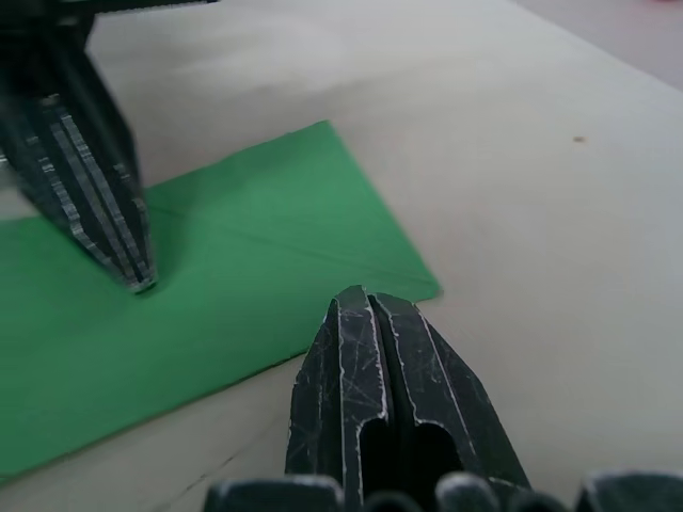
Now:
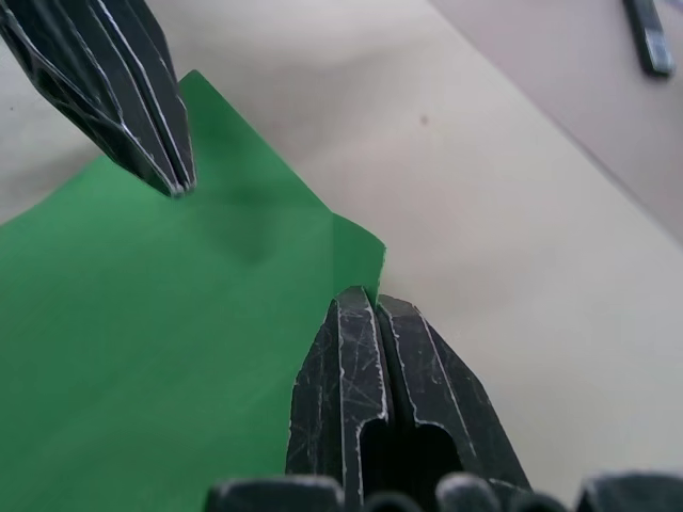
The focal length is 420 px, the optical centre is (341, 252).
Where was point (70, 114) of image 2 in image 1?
moved
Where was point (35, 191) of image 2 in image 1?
hidden
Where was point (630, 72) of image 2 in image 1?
out of view
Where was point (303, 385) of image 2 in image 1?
on the gripper
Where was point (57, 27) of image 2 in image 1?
moved
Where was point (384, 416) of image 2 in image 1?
on the gripper
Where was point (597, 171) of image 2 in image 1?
out of view
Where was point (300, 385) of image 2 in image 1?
on the gripper
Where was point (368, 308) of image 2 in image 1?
on the gripper
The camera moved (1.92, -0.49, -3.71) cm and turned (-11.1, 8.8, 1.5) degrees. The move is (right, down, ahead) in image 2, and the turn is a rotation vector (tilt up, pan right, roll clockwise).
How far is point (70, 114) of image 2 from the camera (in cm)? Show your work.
In image 1: it moved, so can't triangulate
Estimated depth ≈ 10.1 cm
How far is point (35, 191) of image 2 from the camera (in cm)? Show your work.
In image 1: hidden, so can't triangulate
Estimated depth ≈ 15.1 cm
